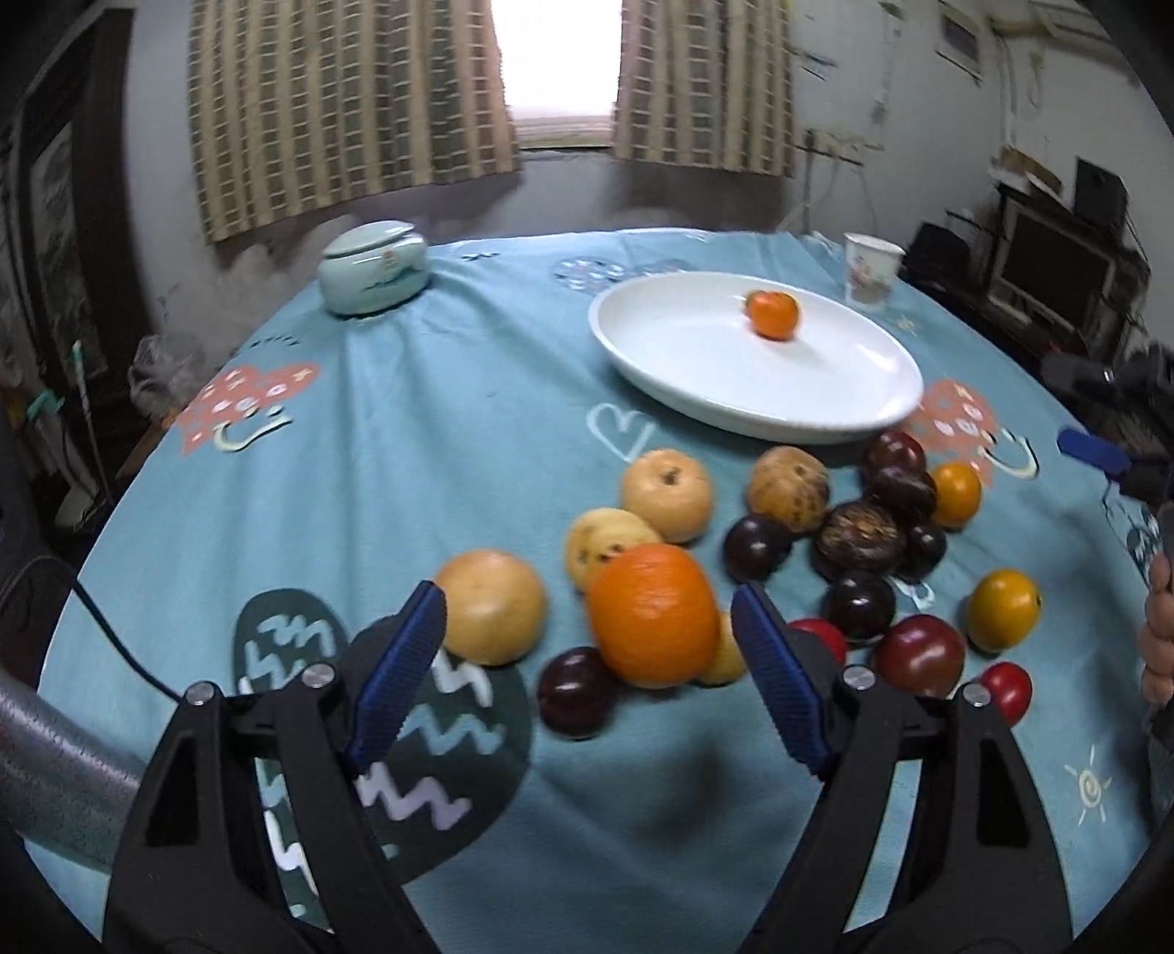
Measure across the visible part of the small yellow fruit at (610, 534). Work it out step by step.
True size ≈ 3.5 cm
Edges: (564, 565), (639, 516)
Size in pixels = √((639 − 564)² + (565 − 516)²) = 90 px
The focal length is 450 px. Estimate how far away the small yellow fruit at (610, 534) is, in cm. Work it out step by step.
Depth = focal length × true size / size in pixels = 450 × 3.5 / 90 = 17.5 cm
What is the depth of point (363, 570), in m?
0.187
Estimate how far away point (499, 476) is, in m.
0.237
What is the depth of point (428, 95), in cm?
67.9
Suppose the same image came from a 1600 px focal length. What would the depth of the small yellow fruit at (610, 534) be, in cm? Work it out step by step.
Depth = focal length × true size / size in pixels = 1600 × 3.5 / 90 = 62.2 cm
